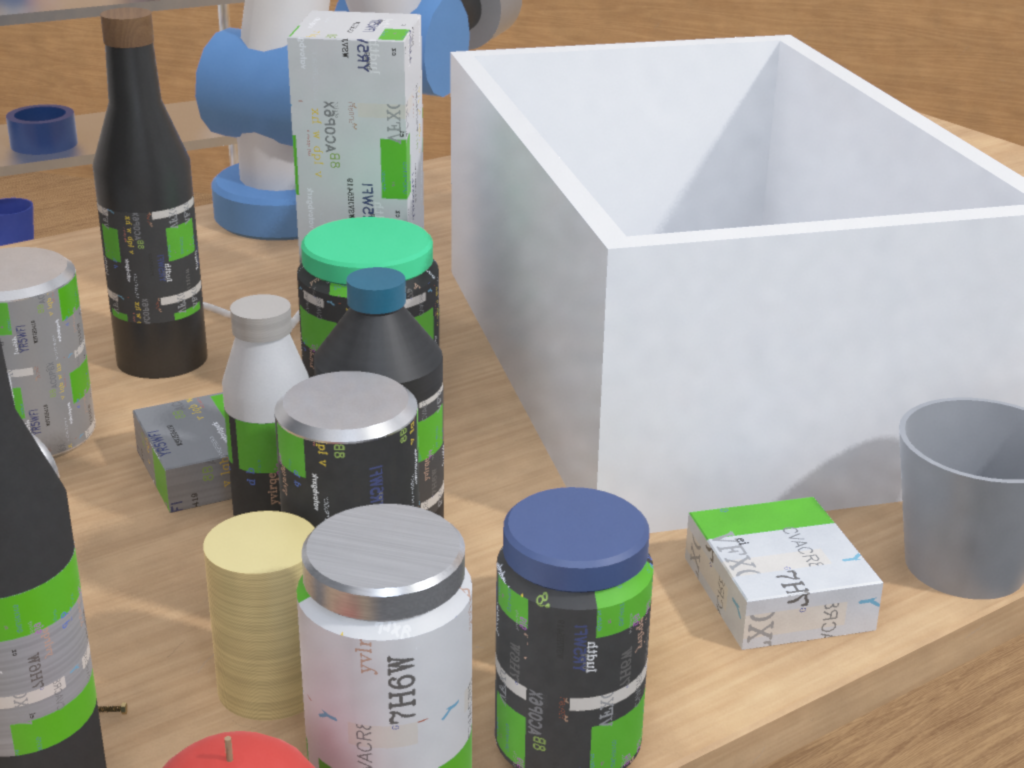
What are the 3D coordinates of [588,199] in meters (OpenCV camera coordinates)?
(0.041, -0.098, 0.790)

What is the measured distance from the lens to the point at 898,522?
826 mm

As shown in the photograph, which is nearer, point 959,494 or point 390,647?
point 390,647

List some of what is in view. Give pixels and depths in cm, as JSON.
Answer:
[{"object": "bottle", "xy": [146, 212], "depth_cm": 91.7}, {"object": "jar", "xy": [386, 640], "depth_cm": 55.6}]

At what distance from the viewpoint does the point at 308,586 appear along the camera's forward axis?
56.7 cm

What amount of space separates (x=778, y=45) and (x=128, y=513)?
1.937 ft

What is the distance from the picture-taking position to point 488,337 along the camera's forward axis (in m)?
1.02

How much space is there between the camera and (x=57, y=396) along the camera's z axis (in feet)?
2.81

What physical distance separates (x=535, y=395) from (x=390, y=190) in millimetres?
167

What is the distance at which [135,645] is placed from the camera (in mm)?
718

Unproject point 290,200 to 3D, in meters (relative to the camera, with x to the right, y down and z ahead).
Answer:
(-0.175, -0.145, 1.172)

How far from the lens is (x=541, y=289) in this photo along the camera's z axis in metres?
0.87

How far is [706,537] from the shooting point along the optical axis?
75.6 cm

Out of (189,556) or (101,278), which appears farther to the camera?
(101,278)

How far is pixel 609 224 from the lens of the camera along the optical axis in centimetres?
75.8

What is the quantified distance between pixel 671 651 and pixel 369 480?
173 millimetres

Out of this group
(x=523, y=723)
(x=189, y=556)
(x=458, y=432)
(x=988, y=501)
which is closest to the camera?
(x=523, y=723)

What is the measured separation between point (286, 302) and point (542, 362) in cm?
18.8
